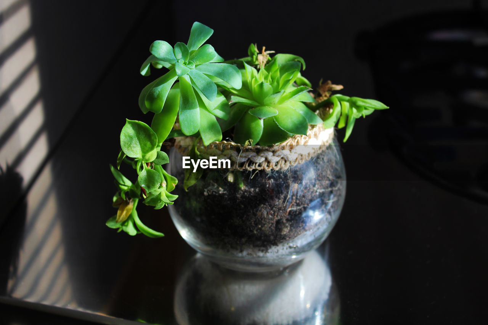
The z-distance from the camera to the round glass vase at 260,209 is 470 millimetres.
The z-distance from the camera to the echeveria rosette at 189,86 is 429 millimetres.
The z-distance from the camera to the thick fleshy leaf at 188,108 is 423 millimetres.
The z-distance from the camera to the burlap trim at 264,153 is 457 millimetres.
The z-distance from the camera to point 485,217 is 619 millimetres.
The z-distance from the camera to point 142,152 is 422 millimetres.
